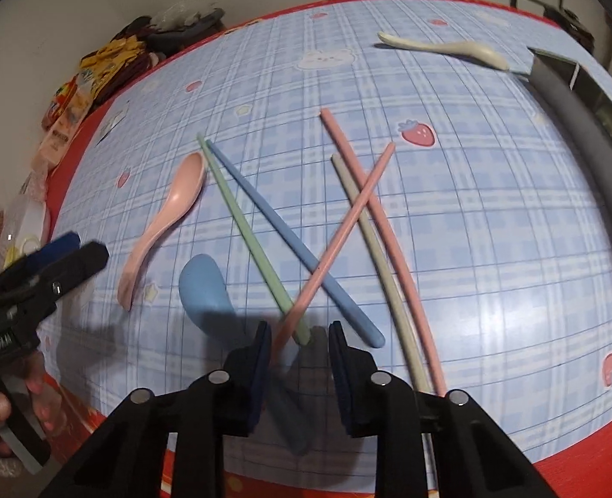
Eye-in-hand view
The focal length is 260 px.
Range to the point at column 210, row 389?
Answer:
Around 6.6 cm
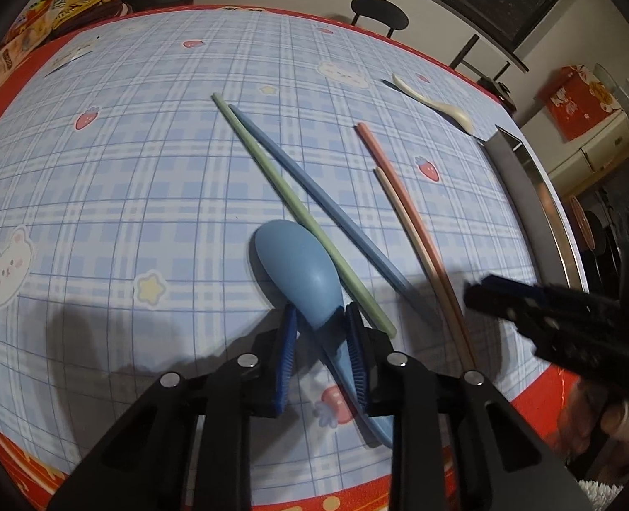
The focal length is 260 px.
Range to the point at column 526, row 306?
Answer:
Around 10.6 cm
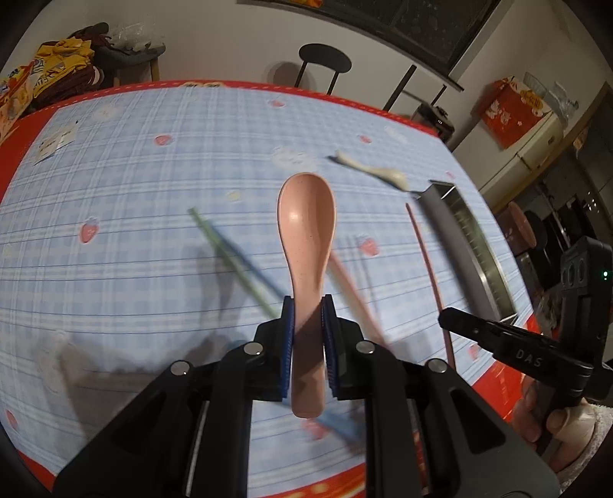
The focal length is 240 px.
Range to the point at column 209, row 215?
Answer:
Around 22.7 cm
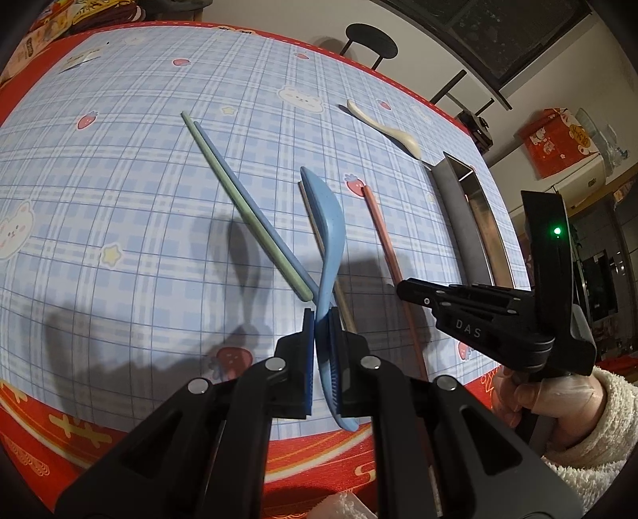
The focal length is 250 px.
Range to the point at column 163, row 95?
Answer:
Around 19.2 cm
